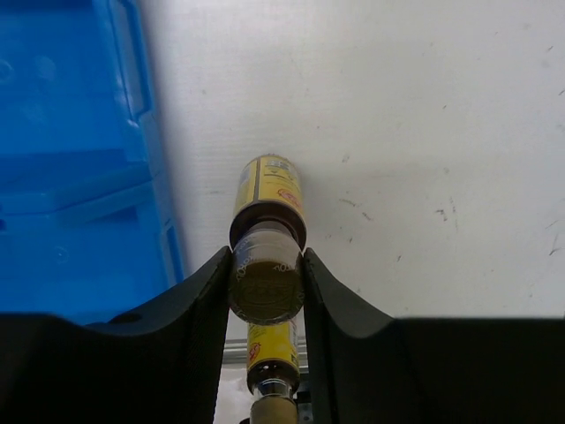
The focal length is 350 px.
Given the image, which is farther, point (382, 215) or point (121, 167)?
point (382, 215)

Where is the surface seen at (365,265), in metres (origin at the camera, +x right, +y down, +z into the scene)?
(0.077, 0.045, 0.324)

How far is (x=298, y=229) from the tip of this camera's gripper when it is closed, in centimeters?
2.8

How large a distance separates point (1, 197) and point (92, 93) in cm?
11.9

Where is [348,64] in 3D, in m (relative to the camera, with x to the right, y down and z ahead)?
(0.050, -0.116, 0.260)

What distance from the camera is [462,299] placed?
0.342 meters

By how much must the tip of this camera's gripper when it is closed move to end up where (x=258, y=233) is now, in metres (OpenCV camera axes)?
(-0.004, -0.010, -0.005)

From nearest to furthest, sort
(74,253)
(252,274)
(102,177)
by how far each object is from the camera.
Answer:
(252,274) < (102,177) < (74,253)

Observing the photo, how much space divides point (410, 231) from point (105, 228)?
10.64 inches

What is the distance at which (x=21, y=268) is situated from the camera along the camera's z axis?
30.9 cm

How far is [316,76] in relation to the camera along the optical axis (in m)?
0.263

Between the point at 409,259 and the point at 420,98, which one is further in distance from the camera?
the point at 409,259

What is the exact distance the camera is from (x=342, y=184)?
29.4 cm

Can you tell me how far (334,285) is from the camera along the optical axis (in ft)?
0.329

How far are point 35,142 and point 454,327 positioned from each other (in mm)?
324

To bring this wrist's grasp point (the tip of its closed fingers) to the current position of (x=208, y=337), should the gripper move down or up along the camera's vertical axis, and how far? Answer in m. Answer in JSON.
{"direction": "down", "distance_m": 0.019}

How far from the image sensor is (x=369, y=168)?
29.0 cm

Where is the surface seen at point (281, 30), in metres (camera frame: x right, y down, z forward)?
(-0.001, -0.136, 0.251)

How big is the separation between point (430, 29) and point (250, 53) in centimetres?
13.5

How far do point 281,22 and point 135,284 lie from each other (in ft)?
0.835

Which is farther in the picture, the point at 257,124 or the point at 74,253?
the point at 74,253

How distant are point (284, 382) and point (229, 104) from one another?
8.06 inches

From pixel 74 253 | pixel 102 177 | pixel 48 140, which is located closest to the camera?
pixel 102 177

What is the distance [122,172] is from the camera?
0.693 ft

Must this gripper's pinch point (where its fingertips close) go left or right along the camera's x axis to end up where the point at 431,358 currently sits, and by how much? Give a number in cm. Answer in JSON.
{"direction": "right", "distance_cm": 2.0}

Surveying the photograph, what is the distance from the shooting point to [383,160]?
0.288 meters

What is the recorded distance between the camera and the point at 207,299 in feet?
0.322
